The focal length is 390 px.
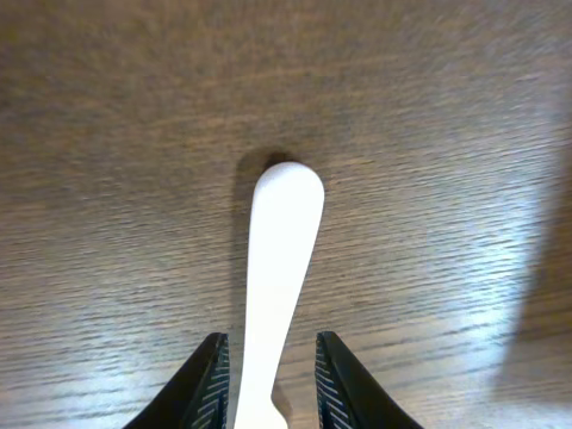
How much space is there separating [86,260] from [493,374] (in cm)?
16.3

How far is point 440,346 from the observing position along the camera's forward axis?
151mm

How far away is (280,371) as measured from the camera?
0.152 metres

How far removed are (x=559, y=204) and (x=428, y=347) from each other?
2.72 inches

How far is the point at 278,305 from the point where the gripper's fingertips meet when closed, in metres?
0.040

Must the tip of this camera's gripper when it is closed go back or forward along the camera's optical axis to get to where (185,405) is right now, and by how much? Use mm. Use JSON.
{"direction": "back", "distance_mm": 35}

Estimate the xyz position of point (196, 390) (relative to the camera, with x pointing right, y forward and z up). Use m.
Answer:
(-0.015, 0.064, -0.029)

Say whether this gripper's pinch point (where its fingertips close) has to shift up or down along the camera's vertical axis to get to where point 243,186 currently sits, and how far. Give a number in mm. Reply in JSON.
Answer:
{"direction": "up", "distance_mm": 43}

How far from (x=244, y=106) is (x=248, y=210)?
0.033m

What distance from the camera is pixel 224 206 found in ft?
0.418

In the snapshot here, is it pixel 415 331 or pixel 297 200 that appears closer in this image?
pixel 297 200

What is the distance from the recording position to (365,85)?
11.7 centimetres

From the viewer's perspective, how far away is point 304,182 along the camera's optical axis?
11.9 centimetres

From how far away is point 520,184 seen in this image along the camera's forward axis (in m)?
0.130

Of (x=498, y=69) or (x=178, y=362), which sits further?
(x=178, y=362)

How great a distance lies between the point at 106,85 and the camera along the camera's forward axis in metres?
0.113

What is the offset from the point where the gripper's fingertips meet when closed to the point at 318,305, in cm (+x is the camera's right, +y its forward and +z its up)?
(1.5, 4.7, 0.1)

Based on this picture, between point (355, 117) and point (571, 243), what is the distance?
9.1cm

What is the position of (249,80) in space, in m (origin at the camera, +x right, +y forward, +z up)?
(-0.011, 0.115, 0.040)

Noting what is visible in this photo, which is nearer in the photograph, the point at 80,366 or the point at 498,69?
the point at 498,69

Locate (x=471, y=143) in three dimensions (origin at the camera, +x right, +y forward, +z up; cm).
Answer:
(5.9, 12.4, 2.3)

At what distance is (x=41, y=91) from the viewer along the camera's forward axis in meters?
0.112

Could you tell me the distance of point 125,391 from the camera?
0.152 m

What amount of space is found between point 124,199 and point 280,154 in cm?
5.3

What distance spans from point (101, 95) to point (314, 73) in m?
0.063
